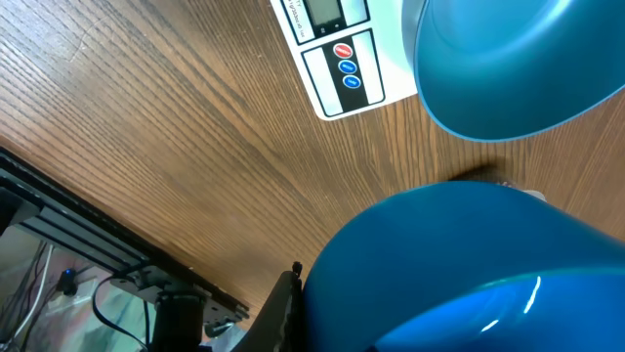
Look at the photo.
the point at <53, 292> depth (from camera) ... 132.5 centimetres
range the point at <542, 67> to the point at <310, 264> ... 39.3 centimetres
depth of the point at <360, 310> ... 6.1 centimetres
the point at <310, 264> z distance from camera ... 50.7 centimetres
